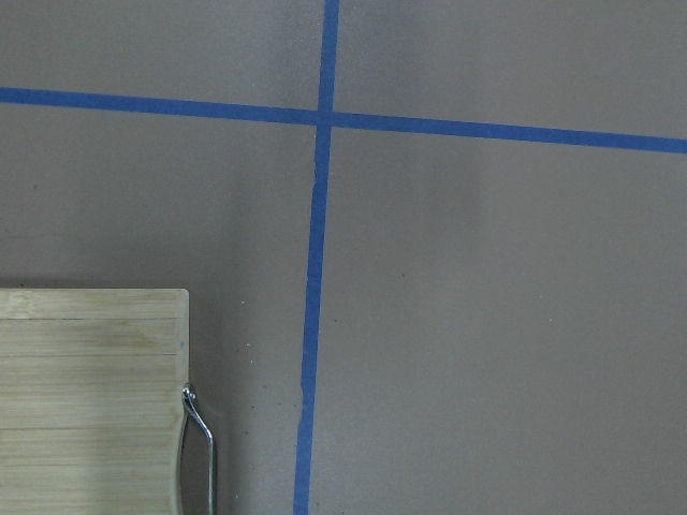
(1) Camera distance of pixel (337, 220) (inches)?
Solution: Pixel (337, 220) sits 13.7 inches from the camera.
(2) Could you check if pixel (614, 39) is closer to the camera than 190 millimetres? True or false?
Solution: False.
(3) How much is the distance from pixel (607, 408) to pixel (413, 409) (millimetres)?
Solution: From pixel (607, 408) to pixel (413, 409) it is 139 millimetres.
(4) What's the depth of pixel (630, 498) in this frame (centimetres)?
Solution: The estimated depth of pixel (630, 498) from the camera is 35.1 centimetres.
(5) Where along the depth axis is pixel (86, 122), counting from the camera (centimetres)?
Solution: From the viewpoint of this photo, pixel (86, 122) is 34.0 centimetres away.
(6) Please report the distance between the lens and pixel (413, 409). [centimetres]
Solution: Along the camera's viewing axis, pixel (413, 409) is 34.6 centimetres out.
